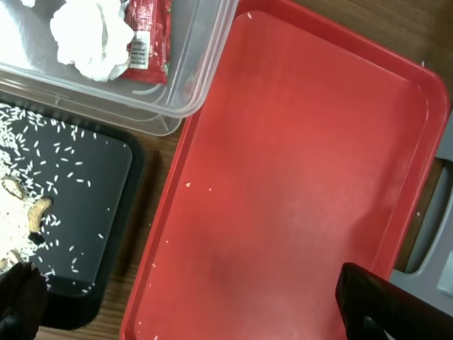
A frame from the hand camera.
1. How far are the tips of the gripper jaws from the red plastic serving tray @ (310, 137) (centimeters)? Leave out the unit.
29
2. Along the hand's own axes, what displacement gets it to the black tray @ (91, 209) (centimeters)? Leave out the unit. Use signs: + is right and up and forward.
[-10, -9, 18]
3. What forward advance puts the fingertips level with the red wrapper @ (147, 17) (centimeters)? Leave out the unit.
24
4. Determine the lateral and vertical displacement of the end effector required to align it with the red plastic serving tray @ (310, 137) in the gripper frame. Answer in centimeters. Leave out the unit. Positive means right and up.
[13, -4]
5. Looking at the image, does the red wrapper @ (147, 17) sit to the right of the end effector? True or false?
false
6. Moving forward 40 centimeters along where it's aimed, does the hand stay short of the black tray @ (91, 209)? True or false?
false
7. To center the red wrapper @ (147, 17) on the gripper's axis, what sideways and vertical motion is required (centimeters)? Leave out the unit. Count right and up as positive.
[-4, 8]
